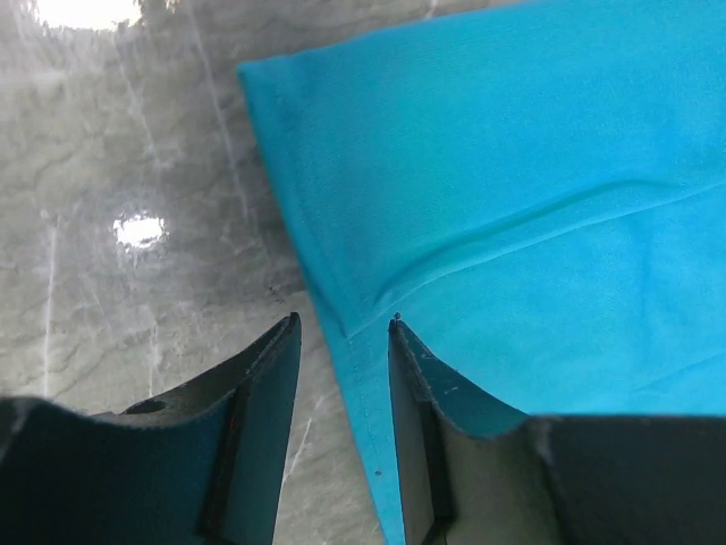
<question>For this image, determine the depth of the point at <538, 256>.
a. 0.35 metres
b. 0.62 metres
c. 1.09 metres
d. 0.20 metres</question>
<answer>d</answer>
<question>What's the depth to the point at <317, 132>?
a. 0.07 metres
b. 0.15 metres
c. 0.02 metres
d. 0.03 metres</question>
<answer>b</answer>
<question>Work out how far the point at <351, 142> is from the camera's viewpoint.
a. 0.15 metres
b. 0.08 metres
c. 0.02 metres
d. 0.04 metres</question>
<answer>a</answer>
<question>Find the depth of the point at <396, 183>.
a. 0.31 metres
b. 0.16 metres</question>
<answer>b</answer>
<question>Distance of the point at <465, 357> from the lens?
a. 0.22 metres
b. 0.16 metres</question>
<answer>a</answer>
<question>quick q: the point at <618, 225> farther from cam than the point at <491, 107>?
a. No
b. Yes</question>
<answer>b</answer>
